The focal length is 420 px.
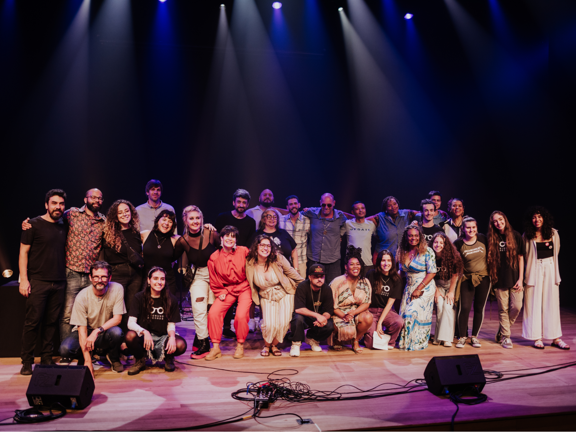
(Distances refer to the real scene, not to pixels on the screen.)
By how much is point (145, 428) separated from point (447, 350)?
3097 millimetres

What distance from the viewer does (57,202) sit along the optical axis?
3793mm

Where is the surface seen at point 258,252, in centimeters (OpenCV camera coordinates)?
(-31, 39, 445)

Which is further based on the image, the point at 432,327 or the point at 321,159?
the point at 321,159

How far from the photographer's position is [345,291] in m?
4.51

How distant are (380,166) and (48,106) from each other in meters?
5.60

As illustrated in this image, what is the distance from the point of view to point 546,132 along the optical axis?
688 cm

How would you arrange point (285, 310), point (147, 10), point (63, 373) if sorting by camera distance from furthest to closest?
1. point (147, 10)
2. point (285, 310)
3. point (63, 373)

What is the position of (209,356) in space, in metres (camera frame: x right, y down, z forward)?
(-0.77, 1.37, 4.16)

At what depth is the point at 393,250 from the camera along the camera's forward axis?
546 centimetres

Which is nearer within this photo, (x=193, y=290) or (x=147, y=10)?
(x=193, y=290)

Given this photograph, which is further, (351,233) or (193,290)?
(351,233)

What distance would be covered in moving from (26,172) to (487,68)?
801cm

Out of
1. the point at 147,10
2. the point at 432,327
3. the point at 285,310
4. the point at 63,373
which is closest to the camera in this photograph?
the point at 63,373

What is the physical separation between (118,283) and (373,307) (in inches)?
104

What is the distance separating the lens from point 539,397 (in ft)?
10.4

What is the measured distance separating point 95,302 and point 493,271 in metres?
4.02

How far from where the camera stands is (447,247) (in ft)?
15.1

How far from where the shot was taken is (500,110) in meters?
7.43

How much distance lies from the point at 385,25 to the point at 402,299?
5.03m

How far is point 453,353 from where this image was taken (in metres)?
4.25

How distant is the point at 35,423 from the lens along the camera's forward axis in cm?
277

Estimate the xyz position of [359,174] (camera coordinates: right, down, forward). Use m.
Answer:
(1.27, -0.74, 7.49)
